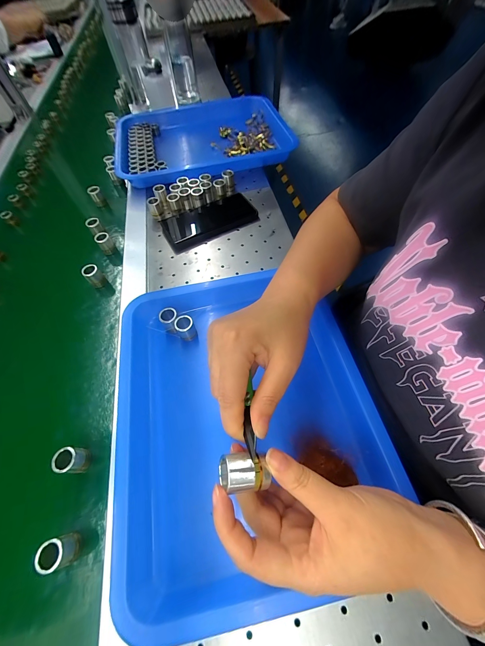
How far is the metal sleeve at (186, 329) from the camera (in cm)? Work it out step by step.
Opposite edges: (186, 314), (186, 340)
Actual span across the line of sight ≈ 3.4 cm
Span in pixels = 340 − 314 = 26 px
Focal length ≈ 260 px
Distance = focal length × actual span ÷ span in pixels = 260 × 3.4 ÷ 26 = 34.0 cm
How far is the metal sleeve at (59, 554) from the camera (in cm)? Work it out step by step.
Opposite edges: (33, 564), (80, 542)
Actual span across the line of sight ≈ 4.6 cm
Span in pixels = √((80 − 33)² + (564 − 542)²) = 52 px
Distance = focal length × actual span ÷ span in pixels = 260 × 4.6 ÷ 52 = 23.0 cm
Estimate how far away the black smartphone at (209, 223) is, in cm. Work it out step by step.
Opposite edges: (165, 239), (254, 207)
Actual span across the line of sight ≈ 16.9 cm
Span in pixels = √((254 − 165)² + (239 − 207)²) = 95 px
Distance = focal length × actual span ÷ span in pixels = 260 × 16.9 ÷ 95 = 46.3 cm
